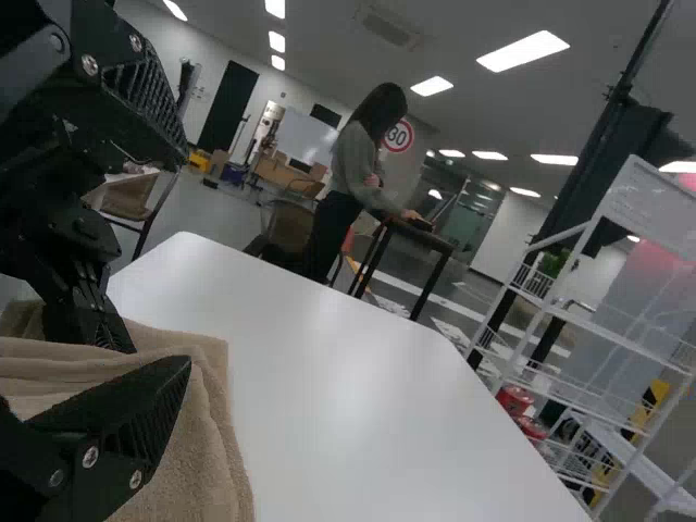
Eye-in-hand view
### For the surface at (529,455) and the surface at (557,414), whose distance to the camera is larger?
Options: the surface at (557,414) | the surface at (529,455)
the surface at (557,414)

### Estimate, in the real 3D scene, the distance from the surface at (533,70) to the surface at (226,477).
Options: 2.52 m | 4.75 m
4.75 m

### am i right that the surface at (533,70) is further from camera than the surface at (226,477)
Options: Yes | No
Yes

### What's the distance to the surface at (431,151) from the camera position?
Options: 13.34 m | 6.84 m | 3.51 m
6.84 m

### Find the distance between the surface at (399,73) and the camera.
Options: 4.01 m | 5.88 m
5.88 m

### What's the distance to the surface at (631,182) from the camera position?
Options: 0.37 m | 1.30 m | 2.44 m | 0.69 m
1.30 m

